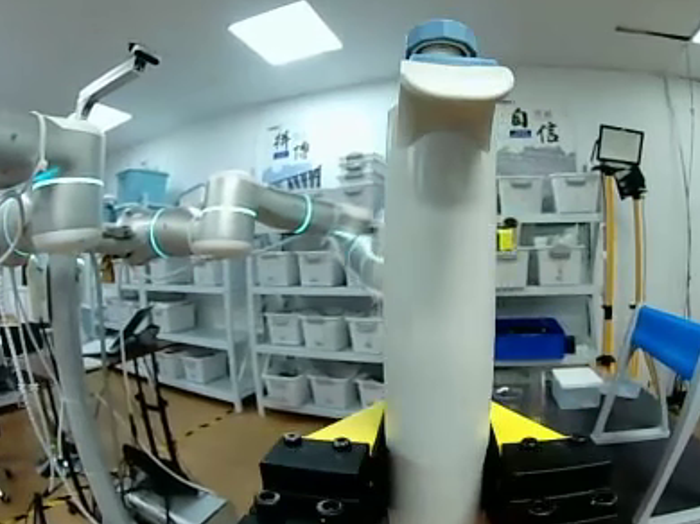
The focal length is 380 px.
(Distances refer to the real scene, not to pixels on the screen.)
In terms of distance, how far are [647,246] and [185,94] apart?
4067 millimetres

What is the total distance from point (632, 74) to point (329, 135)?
2552 millimetres

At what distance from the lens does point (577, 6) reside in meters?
1.574

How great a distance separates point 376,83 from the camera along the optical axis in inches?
114.35

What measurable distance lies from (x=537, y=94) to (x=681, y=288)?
1845 mm

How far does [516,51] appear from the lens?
7.332 ft

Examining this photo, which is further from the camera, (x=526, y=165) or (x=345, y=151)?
(x=345, y=151)

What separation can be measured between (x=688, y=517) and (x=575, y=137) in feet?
8.846

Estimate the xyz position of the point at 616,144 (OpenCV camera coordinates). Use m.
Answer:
(1.357, -0.642, 1.554)

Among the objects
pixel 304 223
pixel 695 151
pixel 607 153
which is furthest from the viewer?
pixel 695 151

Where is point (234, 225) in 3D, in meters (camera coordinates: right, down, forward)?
(-0.251, -0.078, 0.786)

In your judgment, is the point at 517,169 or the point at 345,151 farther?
the point at 345,151

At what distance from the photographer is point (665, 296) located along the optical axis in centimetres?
201.0

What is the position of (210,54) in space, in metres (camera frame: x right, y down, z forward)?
(-1.147, -1.538, 2.451)

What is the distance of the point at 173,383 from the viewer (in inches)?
123.17

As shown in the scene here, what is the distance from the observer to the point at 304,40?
2264 millimetres

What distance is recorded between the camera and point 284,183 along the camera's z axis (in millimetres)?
3183

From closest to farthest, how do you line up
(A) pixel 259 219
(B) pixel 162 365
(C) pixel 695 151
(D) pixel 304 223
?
(A) pixel 259 219 < (D) pixel 304 223 < (C) pixel 695 151 < (B) pixel 162 365

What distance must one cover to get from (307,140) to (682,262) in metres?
3.168

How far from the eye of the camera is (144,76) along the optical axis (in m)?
2.614

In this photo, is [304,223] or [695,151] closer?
[304,223]

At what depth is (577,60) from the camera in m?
2.176

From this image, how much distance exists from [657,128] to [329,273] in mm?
2682
